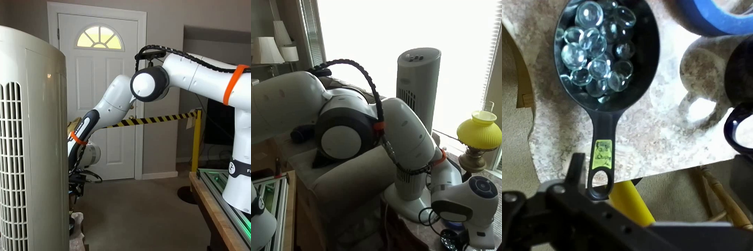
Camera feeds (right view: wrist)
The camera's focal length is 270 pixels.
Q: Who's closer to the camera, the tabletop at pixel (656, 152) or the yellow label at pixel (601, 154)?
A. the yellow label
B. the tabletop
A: A
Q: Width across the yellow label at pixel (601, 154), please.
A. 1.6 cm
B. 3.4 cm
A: A
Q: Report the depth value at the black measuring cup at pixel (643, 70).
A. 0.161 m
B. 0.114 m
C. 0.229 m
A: C
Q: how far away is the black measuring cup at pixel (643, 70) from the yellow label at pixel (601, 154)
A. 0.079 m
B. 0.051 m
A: A
